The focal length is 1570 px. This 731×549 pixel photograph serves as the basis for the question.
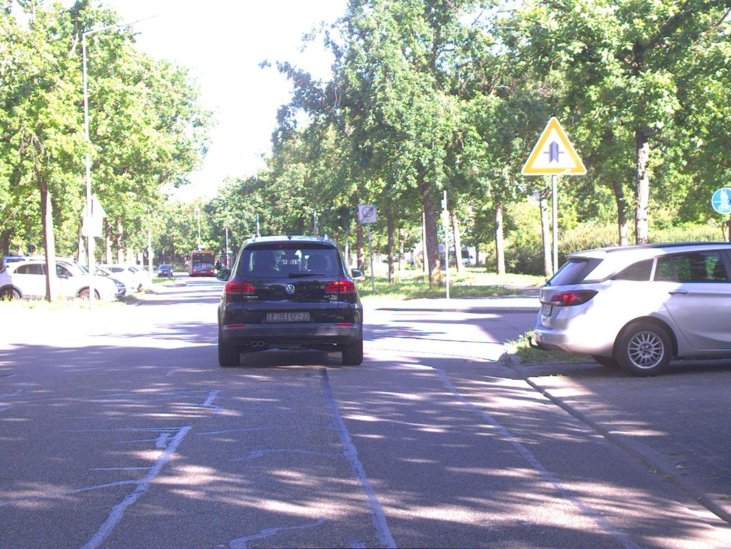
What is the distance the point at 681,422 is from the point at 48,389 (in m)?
8.13

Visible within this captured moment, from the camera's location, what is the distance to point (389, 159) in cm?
4869

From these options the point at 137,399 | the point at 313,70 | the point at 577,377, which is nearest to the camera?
the point at 137,399

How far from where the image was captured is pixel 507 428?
1328cm

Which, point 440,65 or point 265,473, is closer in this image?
point 265,473

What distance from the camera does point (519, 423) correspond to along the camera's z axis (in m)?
13.7

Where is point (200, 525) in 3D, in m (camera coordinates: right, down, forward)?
(-0.91, 1.37, 8.62)

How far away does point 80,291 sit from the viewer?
51757 mm

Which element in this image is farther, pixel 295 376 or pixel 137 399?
pixel 295 376

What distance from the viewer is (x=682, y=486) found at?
10.4 meters

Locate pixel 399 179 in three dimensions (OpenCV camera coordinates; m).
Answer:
(1.07, -2.93, 48.62)

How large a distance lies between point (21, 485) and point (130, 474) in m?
0.74

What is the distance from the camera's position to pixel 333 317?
18.8 meters

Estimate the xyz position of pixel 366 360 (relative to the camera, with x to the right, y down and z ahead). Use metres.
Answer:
(0.01, 1.06, 19.45)

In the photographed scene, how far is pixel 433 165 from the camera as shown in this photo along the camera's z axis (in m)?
47.8

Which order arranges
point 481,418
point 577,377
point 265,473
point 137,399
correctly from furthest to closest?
1. point 577,377
2. point 137,399
3. point 481,418
4. point 265,473

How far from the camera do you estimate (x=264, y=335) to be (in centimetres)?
1878

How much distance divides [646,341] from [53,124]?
33706mm

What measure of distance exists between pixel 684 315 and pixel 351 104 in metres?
32.9

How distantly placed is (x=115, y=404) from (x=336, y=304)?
382 centimetres

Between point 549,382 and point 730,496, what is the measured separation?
312 inches

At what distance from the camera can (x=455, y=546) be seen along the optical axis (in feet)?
27.0

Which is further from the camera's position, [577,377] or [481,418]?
[577,377]
